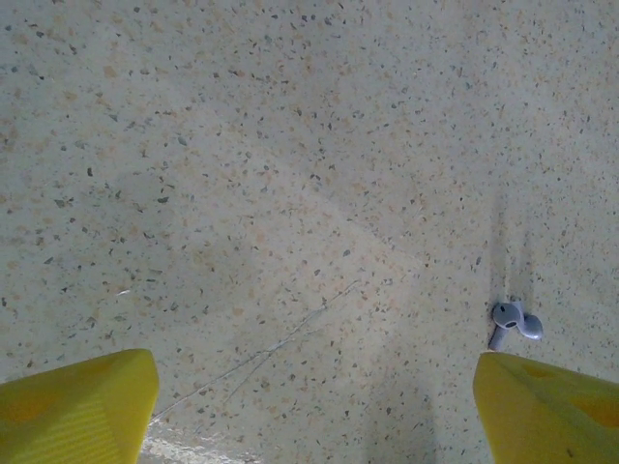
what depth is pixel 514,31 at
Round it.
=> Somewhere near 0.23 m.
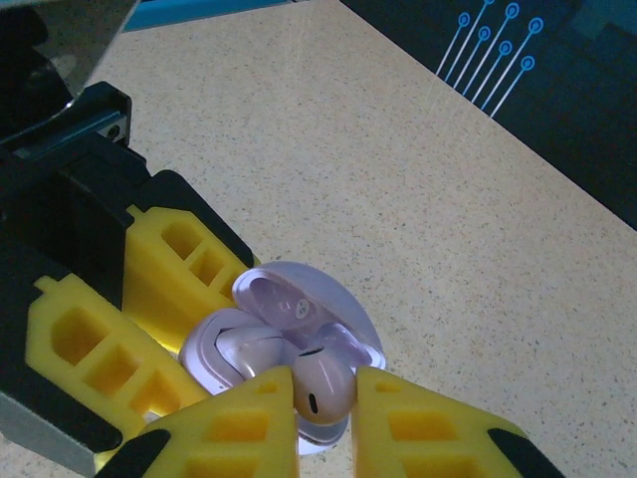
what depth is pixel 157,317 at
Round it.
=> Somewhere near 0.12 m.
